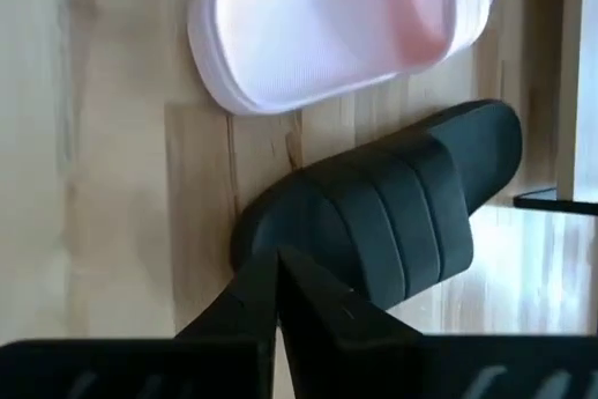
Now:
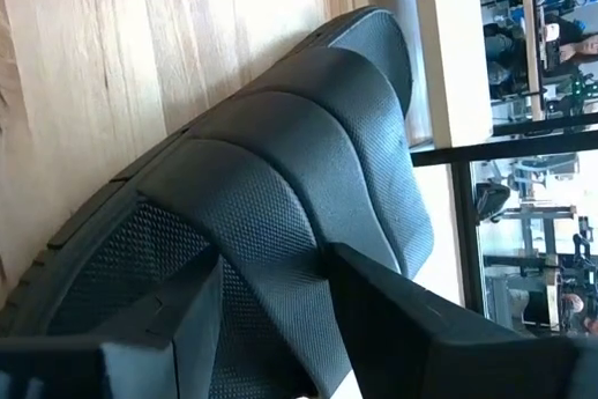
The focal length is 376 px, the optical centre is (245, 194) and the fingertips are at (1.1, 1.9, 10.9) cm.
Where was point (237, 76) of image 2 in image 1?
[397, 123]
